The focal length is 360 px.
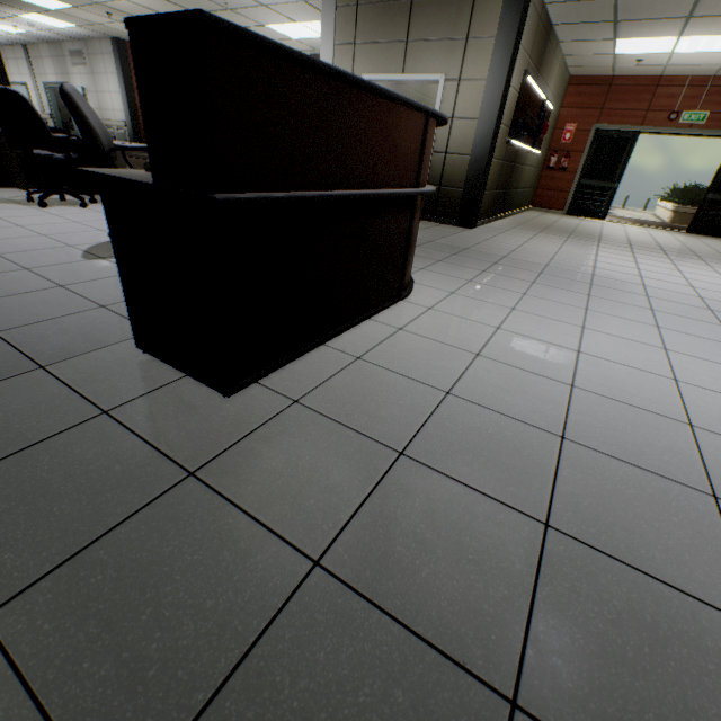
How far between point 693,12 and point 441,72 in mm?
3822

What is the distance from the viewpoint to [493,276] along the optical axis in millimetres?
3664

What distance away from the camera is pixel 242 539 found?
0.97 metres

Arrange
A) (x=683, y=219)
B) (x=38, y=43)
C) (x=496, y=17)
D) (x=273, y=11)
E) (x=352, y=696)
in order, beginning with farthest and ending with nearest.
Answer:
(x=683, y=219), (x=38, y=43), (x=273, y=11), (x=496, y=17), (x=352, y=696)

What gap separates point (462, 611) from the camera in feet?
2.85

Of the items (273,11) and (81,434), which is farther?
(273,11)

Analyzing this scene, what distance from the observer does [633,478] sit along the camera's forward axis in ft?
4.34

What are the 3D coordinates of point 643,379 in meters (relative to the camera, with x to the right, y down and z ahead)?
(1.58, 0.10, 2.02)

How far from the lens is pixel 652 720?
0.73 meters

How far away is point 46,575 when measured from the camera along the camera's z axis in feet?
2.79

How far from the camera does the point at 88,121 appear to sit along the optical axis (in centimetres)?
286

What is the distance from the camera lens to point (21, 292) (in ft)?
7.29

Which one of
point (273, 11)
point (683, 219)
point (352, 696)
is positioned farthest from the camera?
point (683, 219)

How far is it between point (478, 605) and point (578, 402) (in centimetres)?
121

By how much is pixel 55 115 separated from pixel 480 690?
2055 centimetres

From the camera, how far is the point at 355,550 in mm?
978

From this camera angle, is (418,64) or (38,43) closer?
(418,64)

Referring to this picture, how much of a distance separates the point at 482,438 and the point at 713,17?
8477mm

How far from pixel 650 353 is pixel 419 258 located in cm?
236

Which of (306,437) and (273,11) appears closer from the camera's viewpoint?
(306,437)

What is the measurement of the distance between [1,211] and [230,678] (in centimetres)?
558

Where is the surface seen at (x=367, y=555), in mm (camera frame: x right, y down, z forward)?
(20, 524, 967)

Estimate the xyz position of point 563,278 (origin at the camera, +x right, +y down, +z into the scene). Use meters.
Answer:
(2.18, -0.88, 3.87)
